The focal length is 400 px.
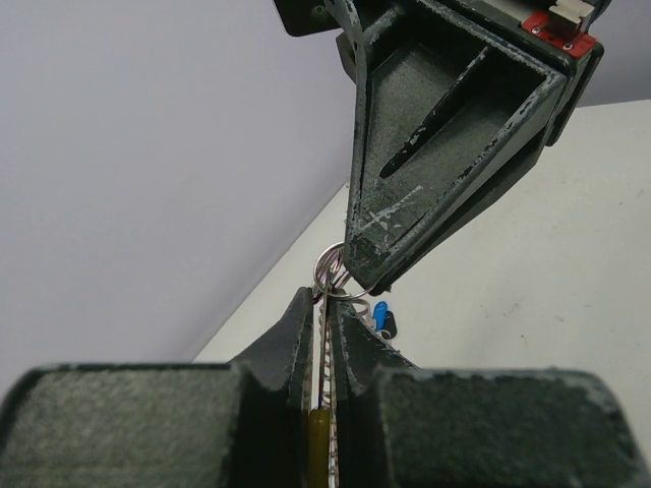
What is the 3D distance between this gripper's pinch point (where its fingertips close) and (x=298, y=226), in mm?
700

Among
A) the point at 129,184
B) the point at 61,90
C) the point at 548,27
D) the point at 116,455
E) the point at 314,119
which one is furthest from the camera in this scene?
the point at 314,119

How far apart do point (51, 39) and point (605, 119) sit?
801mm

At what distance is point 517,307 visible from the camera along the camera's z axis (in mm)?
450

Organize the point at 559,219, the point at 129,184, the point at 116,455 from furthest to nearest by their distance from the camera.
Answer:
the point at 129,184, the point at 559,219, the point at 116,455

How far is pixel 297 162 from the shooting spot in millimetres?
821

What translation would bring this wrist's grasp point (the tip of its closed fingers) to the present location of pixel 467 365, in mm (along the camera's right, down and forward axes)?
(154, 110, 284)

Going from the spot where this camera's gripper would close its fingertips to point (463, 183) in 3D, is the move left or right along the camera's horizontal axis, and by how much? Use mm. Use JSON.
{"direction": "right", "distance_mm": 40}

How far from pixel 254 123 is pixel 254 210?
165 millimetres

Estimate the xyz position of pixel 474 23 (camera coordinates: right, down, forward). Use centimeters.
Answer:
(4.5, -6.7, 11.9)

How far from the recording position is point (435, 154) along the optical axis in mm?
126

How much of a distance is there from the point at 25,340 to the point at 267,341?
0.65 metres

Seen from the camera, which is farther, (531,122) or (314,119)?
(314,119)

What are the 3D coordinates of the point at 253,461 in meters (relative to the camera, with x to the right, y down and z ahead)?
(-0.007, 0.020, 0.036)

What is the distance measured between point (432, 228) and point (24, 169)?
63.0 centimetres

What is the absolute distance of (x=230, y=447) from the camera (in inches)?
1.19

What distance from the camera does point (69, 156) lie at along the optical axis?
57.8 centimetres

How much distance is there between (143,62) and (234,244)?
337mm

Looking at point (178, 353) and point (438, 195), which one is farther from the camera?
point (178, 353)

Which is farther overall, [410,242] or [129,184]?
[129,184]

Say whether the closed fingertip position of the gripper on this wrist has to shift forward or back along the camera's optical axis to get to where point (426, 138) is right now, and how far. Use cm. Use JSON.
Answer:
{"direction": "back", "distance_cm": 2.3}

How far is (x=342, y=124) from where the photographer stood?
2.881 ft

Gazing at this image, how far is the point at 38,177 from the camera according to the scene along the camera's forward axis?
0.56 metres

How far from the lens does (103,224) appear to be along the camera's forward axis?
2.029 ft

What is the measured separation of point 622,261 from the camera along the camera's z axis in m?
0.42

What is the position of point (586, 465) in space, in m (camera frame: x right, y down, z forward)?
(0.019, 0.016, 0.029)

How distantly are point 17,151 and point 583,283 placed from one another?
730mm
